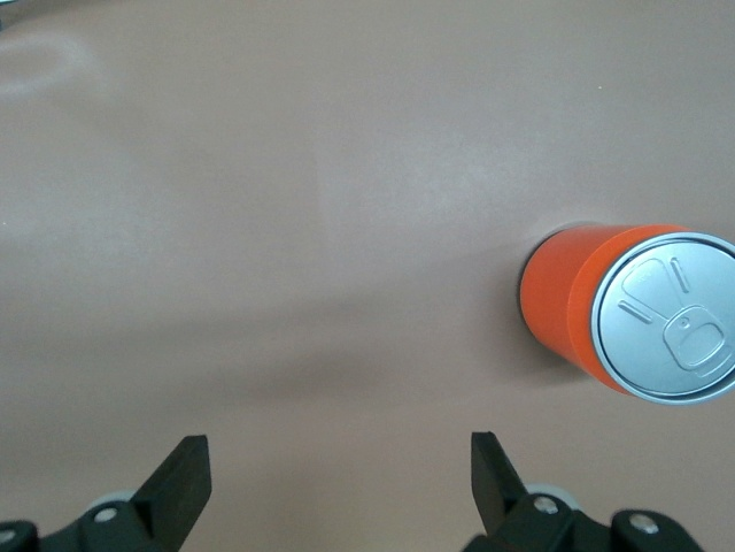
Please find the distance between the grey pull-tab lid and the gripper's fingertips.
About 39.2 centimeters straight-line.

